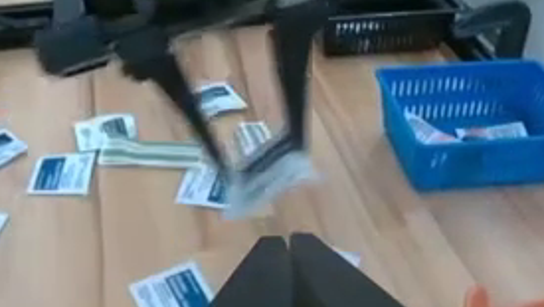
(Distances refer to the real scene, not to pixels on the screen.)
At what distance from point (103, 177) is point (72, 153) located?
0.145ft

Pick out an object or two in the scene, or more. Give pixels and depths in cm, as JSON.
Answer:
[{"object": "packet", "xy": [264, 179], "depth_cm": 33.0}, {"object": "blue bin", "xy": [483, 117], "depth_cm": 60.4}]

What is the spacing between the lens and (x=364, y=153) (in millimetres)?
565

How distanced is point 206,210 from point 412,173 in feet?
0.549

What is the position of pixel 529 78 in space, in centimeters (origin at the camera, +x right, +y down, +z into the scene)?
(22.9, -6.7, 58.7)

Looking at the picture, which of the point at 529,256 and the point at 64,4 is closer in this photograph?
the point at 529,256

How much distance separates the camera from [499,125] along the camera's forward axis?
596 millimetres

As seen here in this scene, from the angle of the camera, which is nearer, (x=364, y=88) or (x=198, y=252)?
(x=198, y=252)

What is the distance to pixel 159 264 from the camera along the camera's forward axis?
454mm

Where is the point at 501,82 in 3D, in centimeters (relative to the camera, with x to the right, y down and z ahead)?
(20.6, -6.4, 59.3)

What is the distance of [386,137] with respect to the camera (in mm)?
584

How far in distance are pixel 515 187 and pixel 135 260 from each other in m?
0.312

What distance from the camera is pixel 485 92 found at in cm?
59.5

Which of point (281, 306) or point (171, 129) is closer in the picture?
point (281, 306)

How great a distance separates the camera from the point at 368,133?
589 mm

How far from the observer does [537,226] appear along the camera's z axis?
504 millimetres

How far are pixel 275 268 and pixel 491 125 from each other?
0.551m

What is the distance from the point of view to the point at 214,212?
499mm
